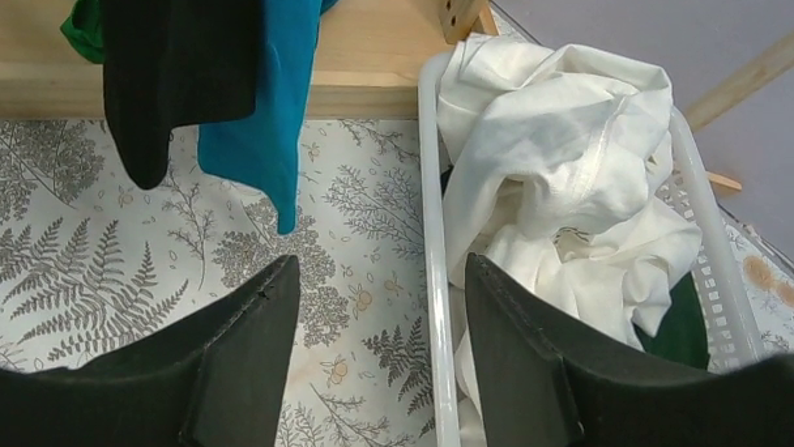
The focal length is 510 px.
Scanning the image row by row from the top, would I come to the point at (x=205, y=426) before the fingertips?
No
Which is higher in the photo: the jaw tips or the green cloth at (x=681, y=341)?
The jaw tips
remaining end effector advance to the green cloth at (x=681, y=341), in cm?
8.9 cm
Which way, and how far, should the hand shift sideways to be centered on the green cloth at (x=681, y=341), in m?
Right by 0.229 m
